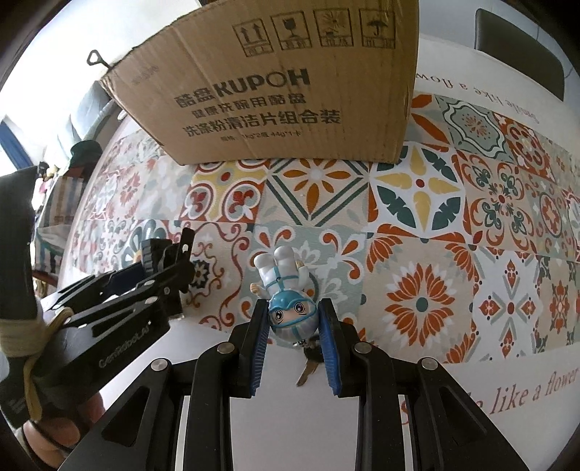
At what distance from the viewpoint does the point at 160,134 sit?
0.547ft

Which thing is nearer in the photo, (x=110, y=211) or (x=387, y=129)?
(x=387, y=129)

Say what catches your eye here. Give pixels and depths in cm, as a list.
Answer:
- black holder (163, 250): 16.6 cm
- box (283, 83): 11.0 cm
- figurine keychain (286, 301): 10.6 cm
- key (308, 370): 14.1 cm
- white worktop (290, 417): 13.3 cm

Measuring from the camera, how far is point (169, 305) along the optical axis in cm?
15.5

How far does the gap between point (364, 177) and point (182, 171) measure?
0.664 ft

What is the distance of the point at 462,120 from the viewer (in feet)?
0.549

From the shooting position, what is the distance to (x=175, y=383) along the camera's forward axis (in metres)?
0.061

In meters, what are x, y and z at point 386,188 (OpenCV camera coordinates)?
(0.075, -0.049, 0.166)

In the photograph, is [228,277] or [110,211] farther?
[110,211]

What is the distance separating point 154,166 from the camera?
25.3 cm

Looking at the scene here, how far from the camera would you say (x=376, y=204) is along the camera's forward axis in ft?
0.539

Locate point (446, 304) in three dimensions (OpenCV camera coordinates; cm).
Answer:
(11.0, 4.0, 13.0)

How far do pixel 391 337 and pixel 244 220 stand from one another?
0.149 metres

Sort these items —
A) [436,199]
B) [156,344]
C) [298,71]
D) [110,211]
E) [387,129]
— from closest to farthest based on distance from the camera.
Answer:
[298,71], [387,129], [436,199], [156,344], [110,211]

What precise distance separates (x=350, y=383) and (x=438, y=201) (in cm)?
15.8

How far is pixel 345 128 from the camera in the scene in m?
0.140

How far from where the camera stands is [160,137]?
17.1 cm

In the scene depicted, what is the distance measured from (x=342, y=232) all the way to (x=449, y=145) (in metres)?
0.147
